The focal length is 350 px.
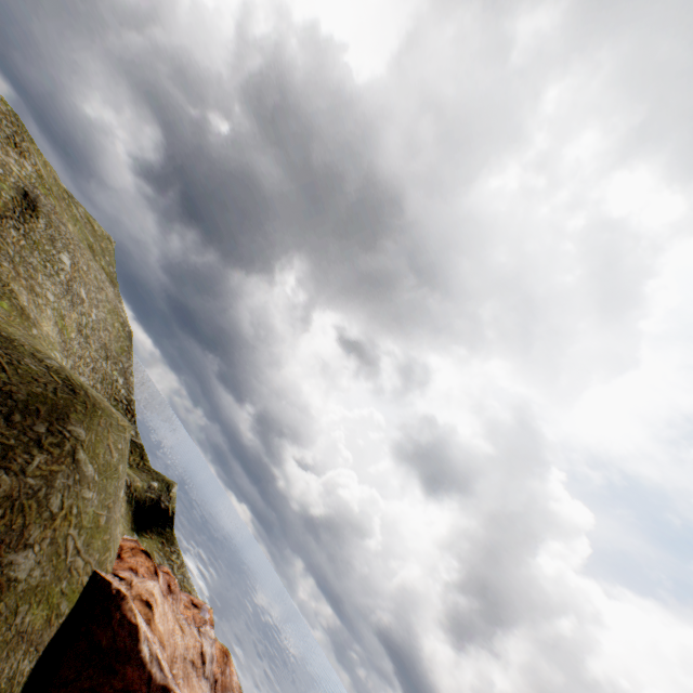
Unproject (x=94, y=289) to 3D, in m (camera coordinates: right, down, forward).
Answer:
(-35.67, -8.05, 49.09)

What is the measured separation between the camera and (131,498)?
36438 millimetres

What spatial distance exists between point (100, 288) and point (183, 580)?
41.2 metres

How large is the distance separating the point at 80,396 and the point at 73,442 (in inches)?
136

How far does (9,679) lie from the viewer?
15445 mm

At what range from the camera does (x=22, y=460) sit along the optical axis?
17.7 m

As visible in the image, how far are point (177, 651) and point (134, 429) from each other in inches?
1202

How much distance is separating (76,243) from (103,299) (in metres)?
8.64

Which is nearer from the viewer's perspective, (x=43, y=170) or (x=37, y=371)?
(x=37, y=371)

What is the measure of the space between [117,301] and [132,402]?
849 inches

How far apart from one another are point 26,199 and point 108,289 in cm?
2100

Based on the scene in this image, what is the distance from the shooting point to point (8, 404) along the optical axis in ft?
61.6

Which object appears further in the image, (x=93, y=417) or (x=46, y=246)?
(x=46, y=246)

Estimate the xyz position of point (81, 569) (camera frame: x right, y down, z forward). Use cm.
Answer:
(-1525, 1281, 1995)

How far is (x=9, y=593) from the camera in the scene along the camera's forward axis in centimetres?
1566

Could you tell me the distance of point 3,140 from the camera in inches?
1634

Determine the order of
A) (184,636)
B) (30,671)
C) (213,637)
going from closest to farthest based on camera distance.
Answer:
(30,671)
(184,636)
(213,637)

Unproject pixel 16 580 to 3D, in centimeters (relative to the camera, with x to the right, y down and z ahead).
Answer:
(-1525, 1085, 1603)

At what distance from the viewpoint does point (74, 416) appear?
844 inches

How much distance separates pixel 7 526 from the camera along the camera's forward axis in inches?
639

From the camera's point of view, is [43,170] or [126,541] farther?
[43,170]

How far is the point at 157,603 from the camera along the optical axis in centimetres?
2381

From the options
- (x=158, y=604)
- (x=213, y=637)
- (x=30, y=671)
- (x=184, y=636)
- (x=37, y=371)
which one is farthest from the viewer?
(x=213, y=637)
